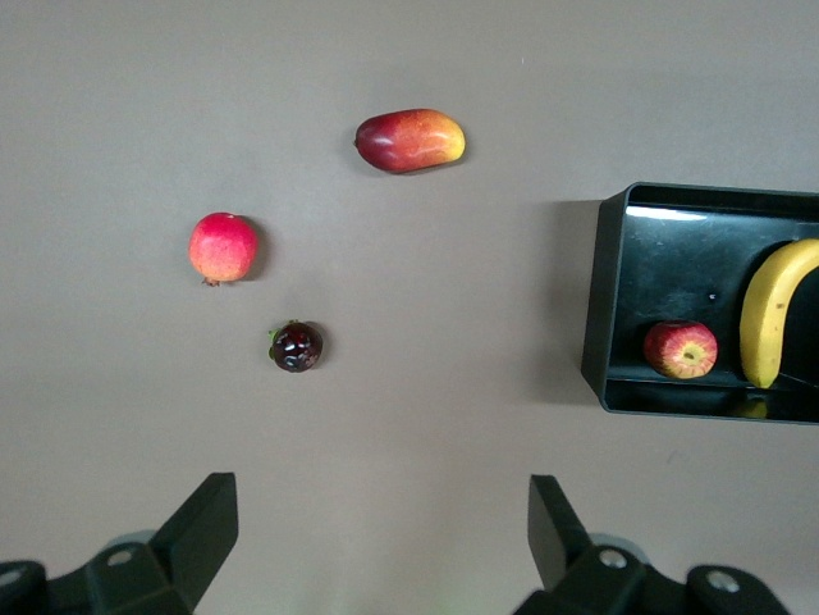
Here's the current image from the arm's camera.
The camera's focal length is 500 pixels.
1. is the larger plain red fruit located at (223, 244) thinner than 34 millimetres across
no
2. What's the depth of the banana in this frame?
568 millimetres.
